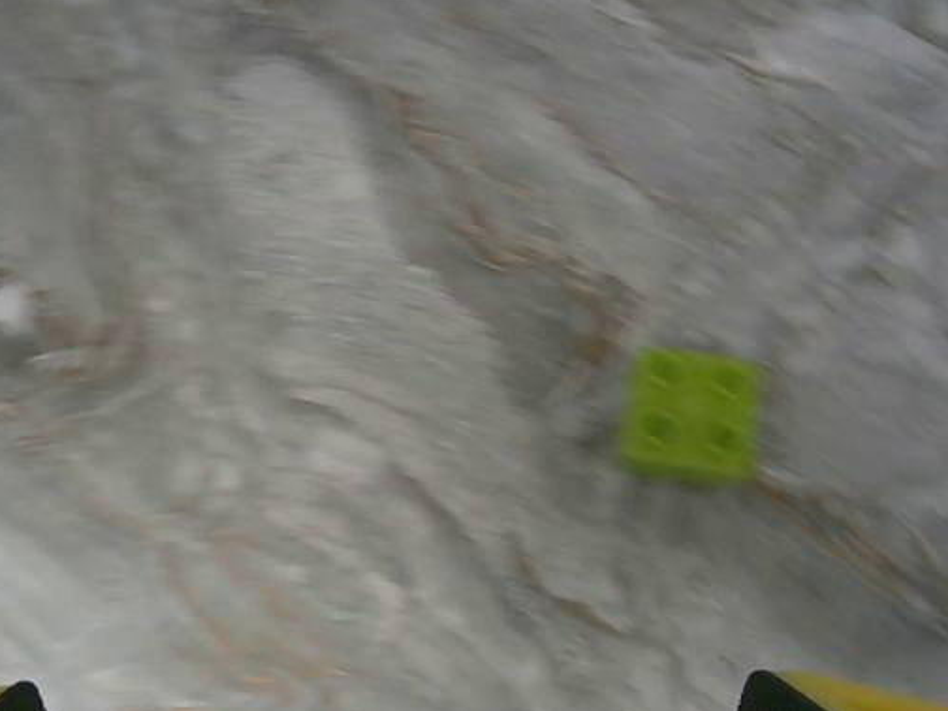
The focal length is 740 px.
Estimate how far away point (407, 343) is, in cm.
23.0
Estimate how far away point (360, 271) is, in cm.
23.9
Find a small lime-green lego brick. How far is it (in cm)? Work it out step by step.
Position in the image: (691, 409)
Endpoints: (629, 406), (754, 427)
Size in pixels = √((754 − 629)² + (427 − 406)²) = 127 px
True size ≈ 3.1 cm
Distance from the camera = focal length × true size ÷ size in pixels = 740 × 3.1 ÷ 127 = 18.1 cm
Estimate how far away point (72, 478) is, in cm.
23.4
